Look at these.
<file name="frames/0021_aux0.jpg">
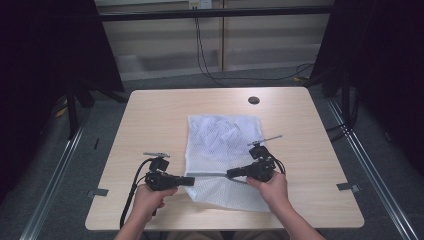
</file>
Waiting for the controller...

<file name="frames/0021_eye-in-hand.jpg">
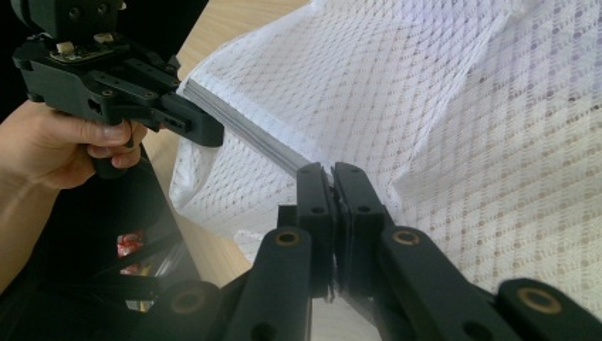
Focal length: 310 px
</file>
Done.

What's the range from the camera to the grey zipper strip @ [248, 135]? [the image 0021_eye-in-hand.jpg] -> Its depth is about 15.2 cm.
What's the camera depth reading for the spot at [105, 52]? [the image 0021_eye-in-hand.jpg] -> 19.9 cm, roughly.
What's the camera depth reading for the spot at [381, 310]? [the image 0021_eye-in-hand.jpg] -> That's 7.0 cm.
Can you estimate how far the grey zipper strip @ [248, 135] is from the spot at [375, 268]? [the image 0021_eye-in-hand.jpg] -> 9.6 cm or so.
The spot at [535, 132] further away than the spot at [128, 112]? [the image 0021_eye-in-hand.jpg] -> no
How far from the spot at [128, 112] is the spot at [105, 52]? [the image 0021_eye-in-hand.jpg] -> They're about 5.6 cm apart.
